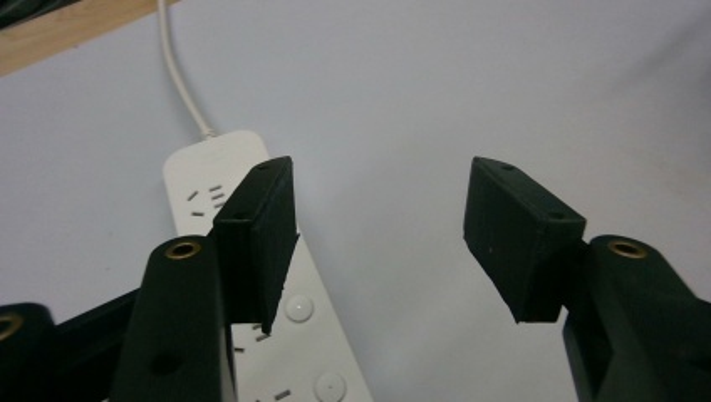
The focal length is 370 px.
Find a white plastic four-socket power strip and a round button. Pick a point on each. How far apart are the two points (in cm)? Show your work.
White plastic four-socket power strip: at (294, 364), depth: about 18.4 cm
Round button: at (327, 387), depth: about 17.9 cm
Offset across the image: about 2.0 cm
Depth offset = 18.4 - 17.9 = 0.5 cm
Distance = sqrt(offset across the image^2 + depth offset^2) = sqrt(2.0^2 + 0.5^2) = 2.1 cm
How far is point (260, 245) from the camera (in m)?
0.078
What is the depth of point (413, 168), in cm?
27.6
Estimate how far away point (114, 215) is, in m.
0.255
